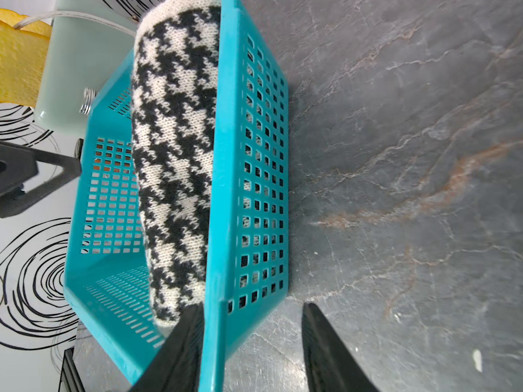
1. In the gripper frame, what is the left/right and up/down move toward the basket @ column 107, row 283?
Left by 17.0 centimeters and down by 13.9 centimeters
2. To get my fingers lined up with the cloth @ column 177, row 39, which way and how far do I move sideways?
Left by 6.1 centimeters
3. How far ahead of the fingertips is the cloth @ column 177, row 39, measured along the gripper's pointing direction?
14.8 centimeters
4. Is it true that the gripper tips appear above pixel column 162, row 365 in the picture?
Yes
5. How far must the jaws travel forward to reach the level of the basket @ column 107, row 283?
13.5 centimeters
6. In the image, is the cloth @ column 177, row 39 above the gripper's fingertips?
Yes
